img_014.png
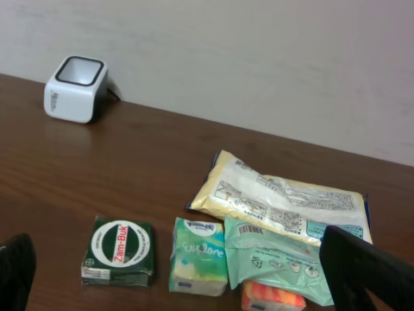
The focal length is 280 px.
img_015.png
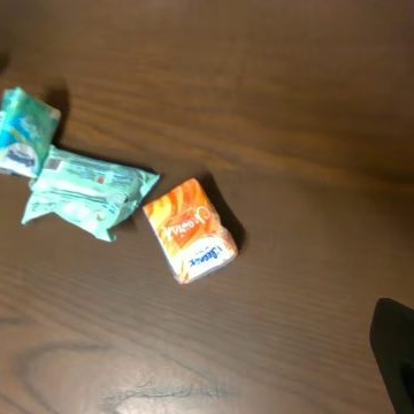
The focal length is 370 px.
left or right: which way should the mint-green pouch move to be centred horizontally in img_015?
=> Right
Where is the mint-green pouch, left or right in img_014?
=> Right
